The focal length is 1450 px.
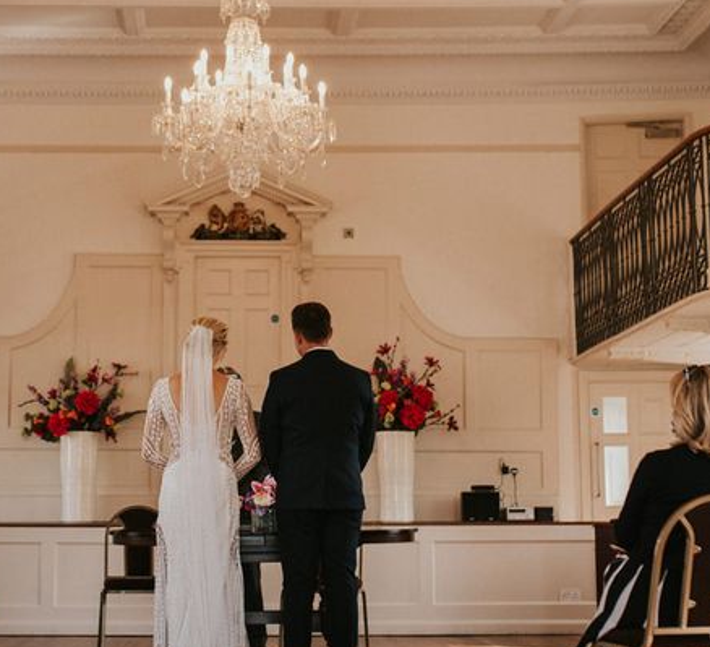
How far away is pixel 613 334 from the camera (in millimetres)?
11231

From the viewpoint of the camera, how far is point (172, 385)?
6781 mm

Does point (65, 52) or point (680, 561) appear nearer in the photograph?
point (680, 561)

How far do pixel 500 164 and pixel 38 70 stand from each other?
13.6ft

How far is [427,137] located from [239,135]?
4.04 meters

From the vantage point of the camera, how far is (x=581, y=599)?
11.0 metres

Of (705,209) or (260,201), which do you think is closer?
(705,209)

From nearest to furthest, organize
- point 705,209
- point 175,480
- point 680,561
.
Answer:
point 680,561
point 175,480
point 705,209

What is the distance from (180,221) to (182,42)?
1540 millimetres

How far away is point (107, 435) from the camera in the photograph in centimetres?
1228

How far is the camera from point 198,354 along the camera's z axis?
6.61 meters

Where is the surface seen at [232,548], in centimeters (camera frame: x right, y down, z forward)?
(-55, 102, 664)

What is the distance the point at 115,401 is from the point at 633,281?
14.9 ft

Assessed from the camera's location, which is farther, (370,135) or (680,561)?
(370,135)

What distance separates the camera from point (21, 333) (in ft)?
41.4

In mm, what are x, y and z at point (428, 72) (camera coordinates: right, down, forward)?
(657, -2238, 12845)

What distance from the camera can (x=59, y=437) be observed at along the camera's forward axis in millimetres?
12136

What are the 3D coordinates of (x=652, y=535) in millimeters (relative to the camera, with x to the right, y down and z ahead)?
(1031, 737, 4974)

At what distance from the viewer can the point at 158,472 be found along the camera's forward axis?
12213 mm

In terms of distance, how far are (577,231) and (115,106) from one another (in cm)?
422

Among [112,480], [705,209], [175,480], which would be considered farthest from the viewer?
[112,480]

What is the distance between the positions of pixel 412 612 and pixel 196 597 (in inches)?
185

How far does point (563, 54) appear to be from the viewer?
41.8 ft
